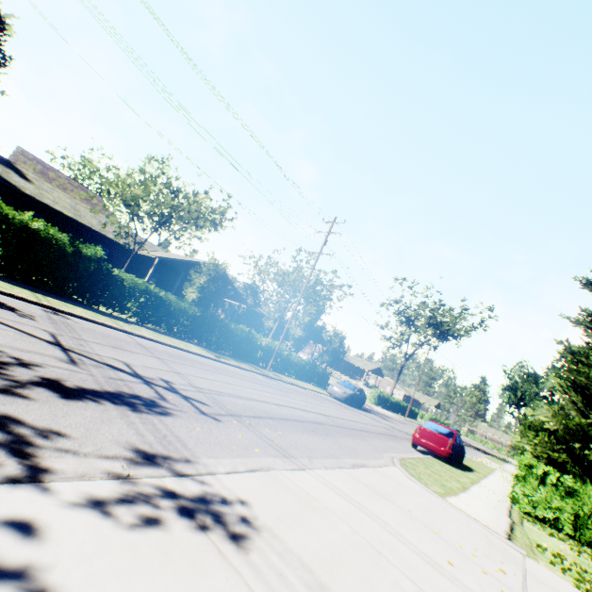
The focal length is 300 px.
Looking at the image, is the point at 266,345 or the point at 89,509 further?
the point at 266,345

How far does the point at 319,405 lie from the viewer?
15.2 meters

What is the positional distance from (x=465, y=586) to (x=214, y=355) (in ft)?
44.1

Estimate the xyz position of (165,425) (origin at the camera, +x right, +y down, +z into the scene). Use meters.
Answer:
(-2.01, 2.00, 4.66)

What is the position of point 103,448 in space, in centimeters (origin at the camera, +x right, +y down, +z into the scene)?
(-212, 168, 332)

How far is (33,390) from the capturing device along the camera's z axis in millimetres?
3907

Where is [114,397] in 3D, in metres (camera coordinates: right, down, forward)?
(-2.93, 1.64, 4.87)

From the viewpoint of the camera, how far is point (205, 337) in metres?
19.6

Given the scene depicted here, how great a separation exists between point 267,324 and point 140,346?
29404 mm

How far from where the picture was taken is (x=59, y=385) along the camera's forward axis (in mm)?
4420

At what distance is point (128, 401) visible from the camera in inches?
196

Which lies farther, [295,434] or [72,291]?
[72,291]

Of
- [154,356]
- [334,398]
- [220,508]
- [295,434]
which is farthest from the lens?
[334,398]

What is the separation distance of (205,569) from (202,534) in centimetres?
40

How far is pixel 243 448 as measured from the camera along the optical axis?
16.9ft

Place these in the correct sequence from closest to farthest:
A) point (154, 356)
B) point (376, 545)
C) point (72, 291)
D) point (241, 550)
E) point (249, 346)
point (241, 550) < point (376, 545) < point (154, 356) < point (72, 291) < point (249, 346)

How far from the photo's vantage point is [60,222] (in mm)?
23654

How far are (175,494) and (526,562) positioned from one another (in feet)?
23.1

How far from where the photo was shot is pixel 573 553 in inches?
322

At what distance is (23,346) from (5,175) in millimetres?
23710

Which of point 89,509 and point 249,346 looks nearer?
point 89,509

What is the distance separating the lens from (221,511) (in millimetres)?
3095

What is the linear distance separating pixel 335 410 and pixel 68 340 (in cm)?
1288
